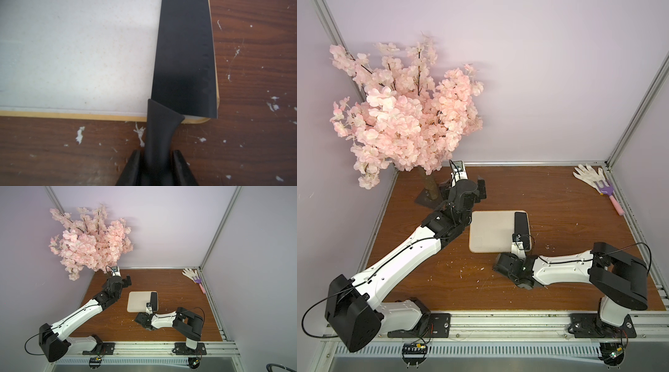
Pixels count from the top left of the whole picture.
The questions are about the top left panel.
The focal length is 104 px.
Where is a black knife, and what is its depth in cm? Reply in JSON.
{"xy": [183, 56], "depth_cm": 11.4}
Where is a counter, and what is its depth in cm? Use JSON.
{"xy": [257, 48], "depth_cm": 13.6}
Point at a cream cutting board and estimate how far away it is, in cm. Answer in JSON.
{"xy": [80, 56], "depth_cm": 11.7}
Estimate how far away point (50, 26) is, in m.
0.123
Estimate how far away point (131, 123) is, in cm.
10.5
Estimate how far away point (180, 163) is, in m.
0.072
